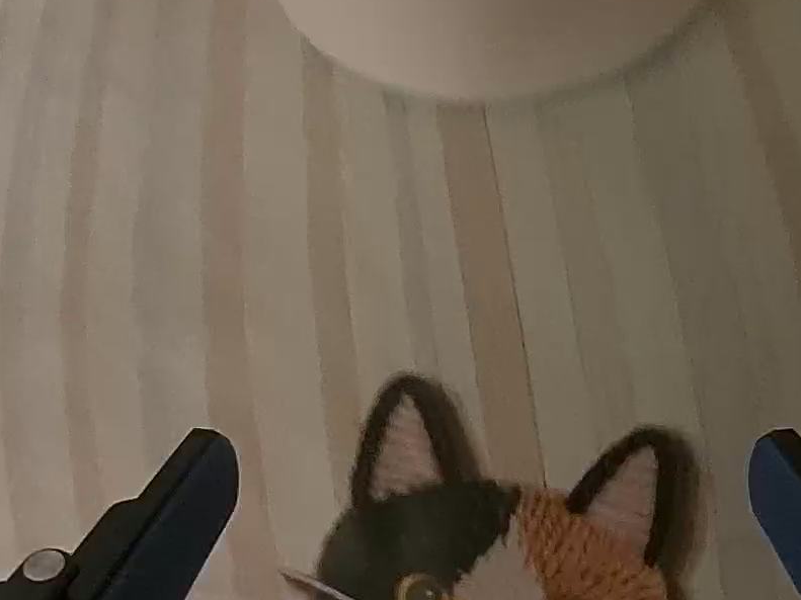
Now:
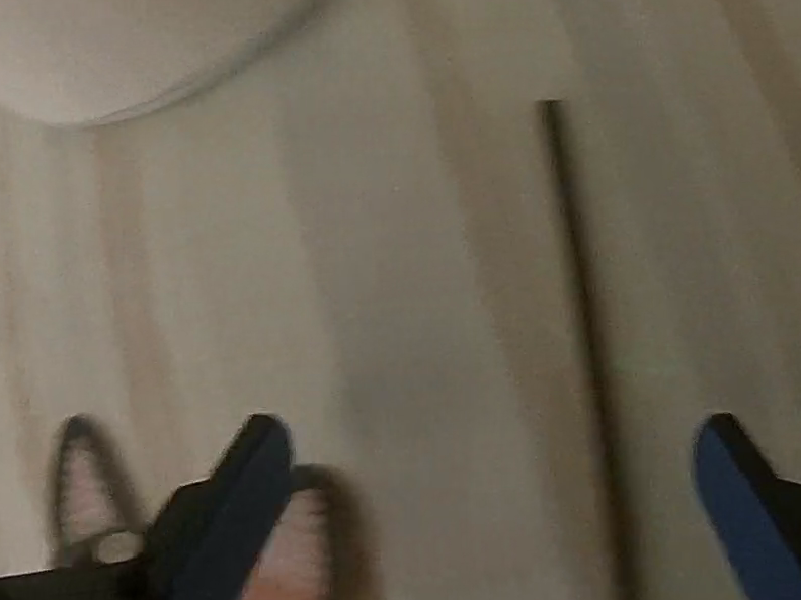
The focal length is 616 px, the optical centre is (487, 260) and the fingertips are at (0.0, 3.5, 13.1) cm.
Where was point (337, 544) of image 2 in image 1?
[664, 499]
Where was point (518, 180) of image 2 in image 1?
out of view
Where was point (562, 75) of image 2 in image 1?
out of view
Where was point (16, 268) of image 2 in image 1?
[339, 226]
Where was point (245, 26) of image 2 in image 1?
[614, 53]
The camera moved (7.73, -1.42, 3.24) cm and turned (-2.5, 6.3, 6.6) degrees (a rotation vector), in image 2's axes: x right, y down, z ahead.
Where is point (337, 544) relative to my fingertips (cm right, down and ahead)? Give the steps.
In image 1: (664, 499)
Lens distortion: too large to triangulate
Depth by eye ~ 13.7 cm
Right of the camera ~ -3.7 cm
Down from the camera ~ 7.0 cm
Offset = (right, down, depth) - fingertips = (-3.7, 7.0, 13.7) - (0.0, 3.5, 13.1) = (-3.7, 3.5, 0.6) cm
Between the fingers? no
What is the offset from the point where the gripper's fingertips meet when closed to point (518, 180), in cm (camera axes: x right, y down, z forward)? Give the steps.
In image 1: out of view, so can't triangulate
Depth by eye ~ 15.2 cm
Right of the camera = (x - centre x) * depth / focal length = (518 - 487) * 15.2 / 616 = 0.8 cm
Down from the camera = (y - centre y) * depth / focal length = (180 - 260) * 15.2 / 616 = -2.0 cm
Offset = (right, down, depth) - fingertips = (0.8, -2.0, 15.2) - (0.0, 3.5, 13.1) = (0.8, -5.5, 2.1) cm
Between the fingers? no
